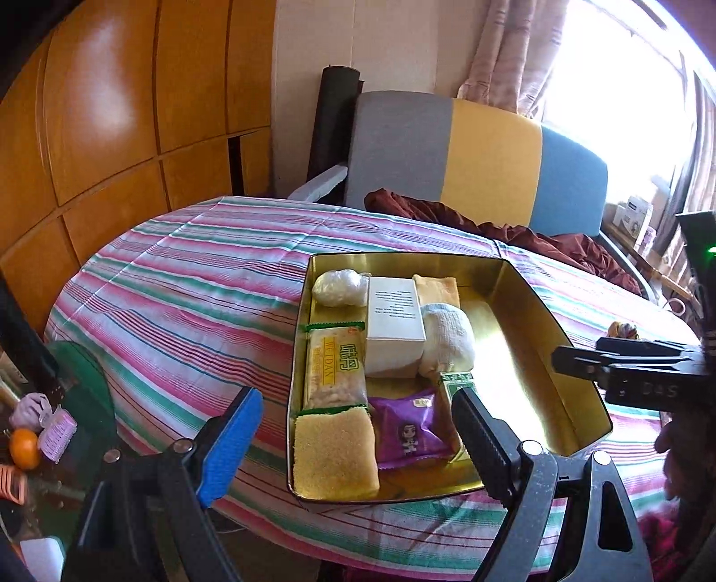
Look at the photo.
Input: Cropping steadily from the right border, which object starts losing pixels first: the rolled white sock near column 448, row 340 or the snack bar?
A. the snack bar B. the rolled white sock
Output: B
Input: If this photo were rotated 90 degrees clockwise, would the snack bar be above or below the rolled white sock near column 448, row 340?
A. above B. below
Output: A
